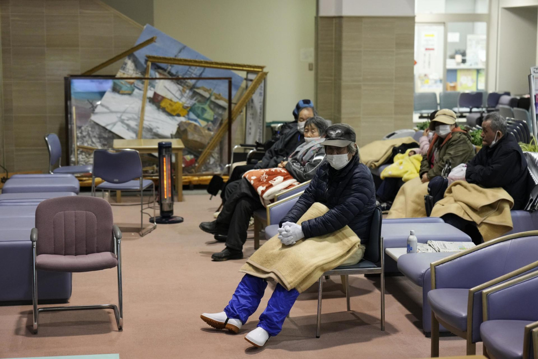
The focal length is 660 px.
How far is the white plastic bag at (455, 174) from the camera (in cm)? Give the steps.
Edges: (465, 164), (448, 186)
Actual size ≈ 25.4 cm
Size in pixels = √((465 − 448)² + (186 − 164)²) = 28 px
Distance from the camera = focal length × actual size ÷ size in pixels = 660 × 25.4 ÷ 28 = 598.7 cm
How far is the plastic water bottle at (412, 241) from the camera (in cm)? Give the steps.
Edges: (412, 230), (411, 253)
Actual size ≈ 15.7 cm
Size in pixels = √((412 − 411)² + (253 − 230)²) = 23 px
Distance from the camera = focal length × actual size ÷ size in pixels = 660 × 15.7 ÷ 23 = 450.5 cm
